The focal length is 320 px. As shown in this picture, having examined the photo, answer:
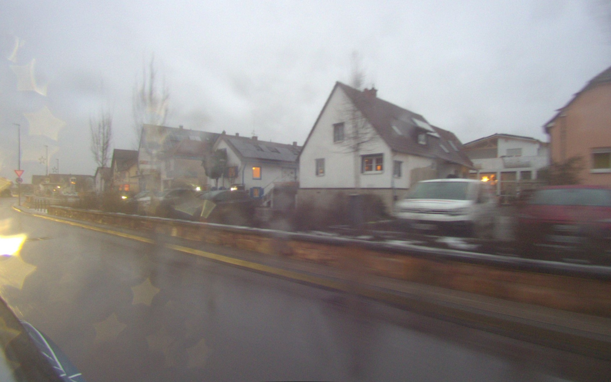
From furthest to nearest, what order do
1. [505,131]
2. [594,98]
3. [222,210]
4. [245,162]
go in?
[505,131] > [245,162] > [594,98] > [222,210]

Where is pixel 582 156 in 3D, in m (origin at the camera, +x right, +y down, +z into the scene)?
(12.92, -1.50, 14.59)

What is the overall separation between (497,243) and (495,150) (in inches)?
1824

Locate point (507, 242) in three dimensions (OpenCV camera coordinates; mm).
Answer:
(3042, 745, 4672)

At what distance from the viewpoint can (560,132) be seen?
16.5 metres

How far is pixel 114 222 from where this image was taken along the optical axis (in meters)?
12.8

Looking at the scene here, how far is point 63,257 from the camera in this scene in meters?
7.28

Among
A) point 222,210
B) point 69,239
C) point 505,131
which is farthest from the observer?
point 505,131

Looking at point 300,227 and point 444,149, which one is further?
point 444,149

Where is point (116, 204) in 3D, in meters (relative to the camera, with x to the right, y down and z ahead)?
(-8.42, 0.65, 14.54)

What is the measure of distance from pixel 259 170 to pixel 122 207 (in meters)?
22.4

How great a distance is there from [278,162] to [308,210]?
29.1 meters

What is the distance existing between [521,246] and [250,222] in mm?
5991

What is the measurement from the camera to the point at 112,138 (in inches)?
672

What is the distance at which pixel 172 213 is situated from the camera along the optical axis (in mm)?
10827

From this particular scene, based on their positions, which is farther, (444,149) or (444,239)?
(444,149)

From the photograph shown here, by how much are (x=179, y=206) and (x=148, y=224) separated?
1264 mm

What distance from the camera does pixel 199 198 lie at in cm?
1070

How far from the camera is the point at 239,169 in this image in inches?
1330

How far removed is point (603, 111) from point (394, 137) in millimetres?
10492

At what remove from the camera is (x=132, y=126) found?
12712 mm

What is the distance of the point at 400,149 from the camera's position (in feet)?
68.2

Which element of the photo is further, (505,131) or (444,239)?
(505,131)
